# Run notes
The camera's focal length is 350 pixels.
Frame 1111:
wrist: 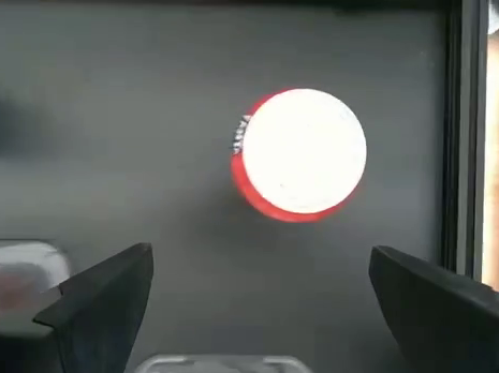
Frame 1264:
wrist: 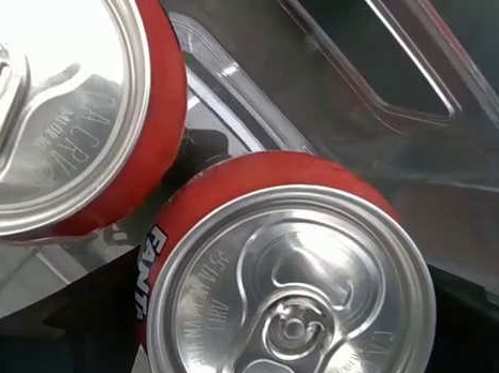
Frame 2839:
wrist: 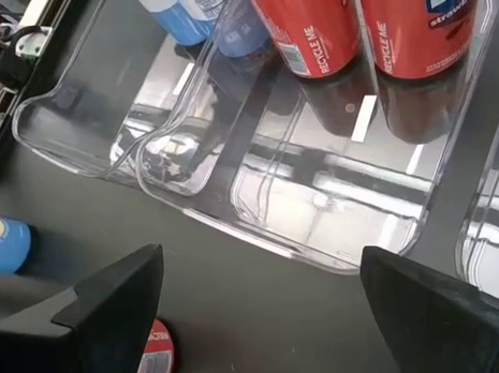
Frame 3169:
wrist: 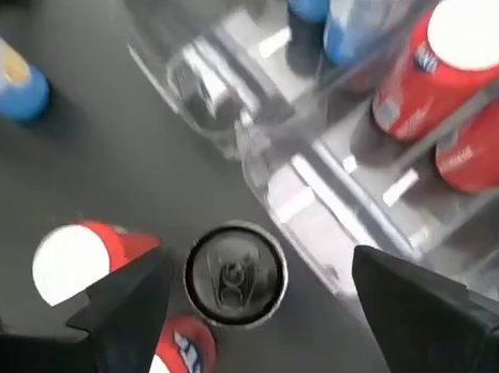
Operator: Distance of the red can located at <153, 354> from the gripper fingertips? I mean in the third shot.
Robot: I estimate 20.0 cm.
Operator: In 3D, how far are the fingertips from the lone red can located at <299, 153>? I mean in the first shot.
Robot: The lone red can located at <299, 153> is 6.3 cm away.
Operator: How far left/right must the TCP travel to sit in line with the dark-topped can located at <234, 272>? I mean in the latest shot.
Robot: 0.8 cm to the left, roughly.
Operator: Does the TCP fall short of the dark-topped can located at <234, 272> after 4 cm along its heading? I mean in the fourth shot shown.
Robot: yes
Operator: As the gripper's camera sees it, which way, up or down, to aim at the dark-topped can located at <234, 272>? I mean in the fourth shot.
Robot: Looks like down.
